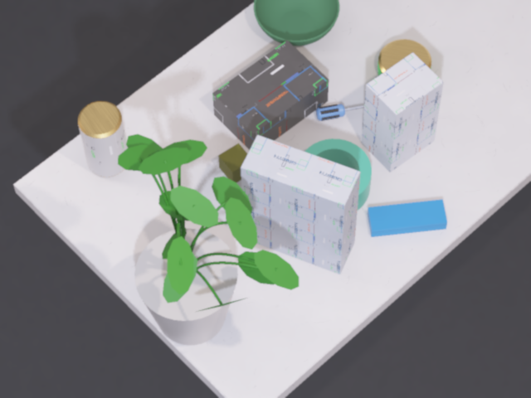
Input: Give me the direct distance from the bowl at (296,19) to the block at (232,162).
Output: About 0.31 meters.
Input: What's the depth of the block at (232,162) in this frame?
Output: About 2.34 meters.
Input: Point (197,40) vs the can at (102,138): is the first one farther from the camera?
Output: Yes.
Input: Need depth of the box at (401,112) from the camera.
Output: About 2.23 meters.
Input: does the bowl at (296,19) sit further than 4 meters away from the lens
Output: No.
